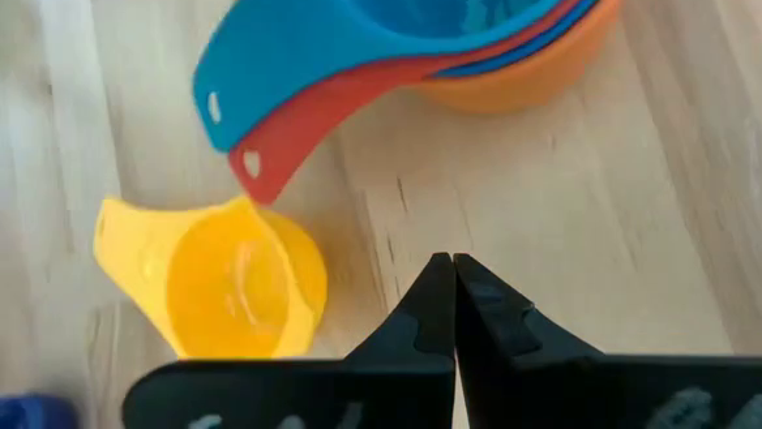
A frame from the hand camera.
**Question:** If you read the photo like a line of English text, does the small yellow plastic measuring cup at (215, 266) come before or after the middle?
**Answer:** before

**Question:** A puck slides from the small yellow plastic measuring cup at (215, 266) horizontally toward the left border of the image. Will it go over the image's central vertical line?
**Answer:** no

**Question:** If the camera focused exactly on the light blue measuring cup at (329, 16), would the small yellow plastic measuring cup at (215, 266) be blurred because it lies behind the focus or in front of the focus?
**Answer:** behind the focus

